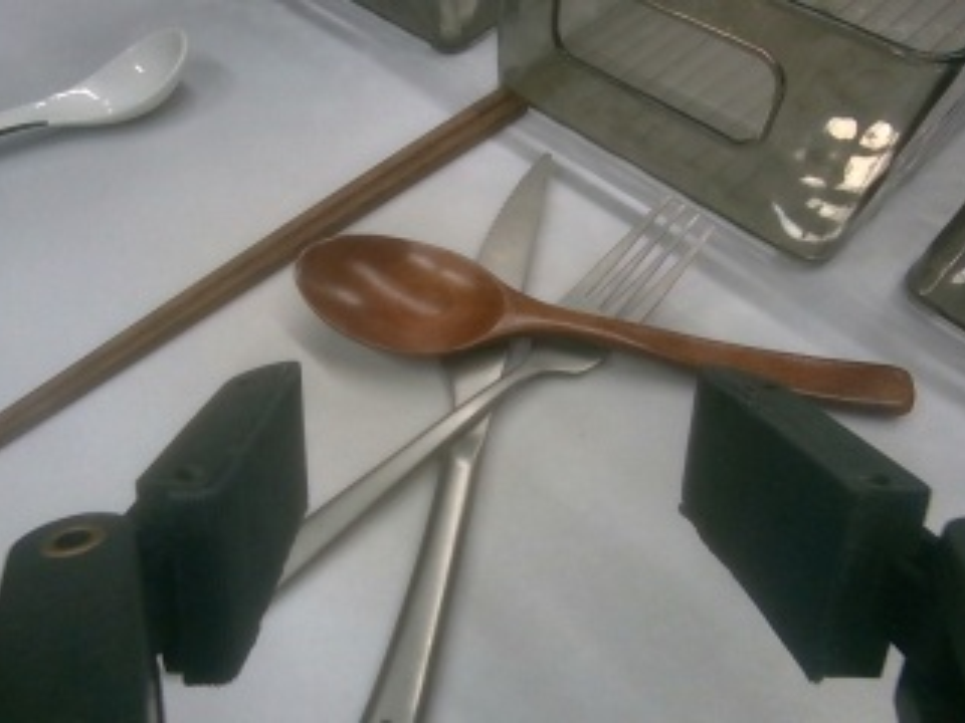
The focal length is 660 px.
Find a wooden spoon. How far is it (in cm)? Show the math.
Location: (399, 293)
Edges: (297, 273), (910, 409)
Size in pixels = √((910 - 297)² + (409 - 273)²) = 628 px
Physical size ≈ 18.1 cm
Depth = focal length · physical size / size in pixels = 660 · 18.1 / 628 = 19.0 cm
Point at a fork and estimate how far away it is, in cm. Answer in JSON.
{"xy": [631, 278], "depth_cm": 21.7}
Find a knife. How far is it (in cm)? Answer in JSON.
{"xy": [496, 254], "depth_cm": 22.6}
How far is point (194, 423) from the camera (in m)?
0.08
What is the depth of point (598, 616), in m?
0.16
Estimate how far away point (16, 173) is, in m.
0.27
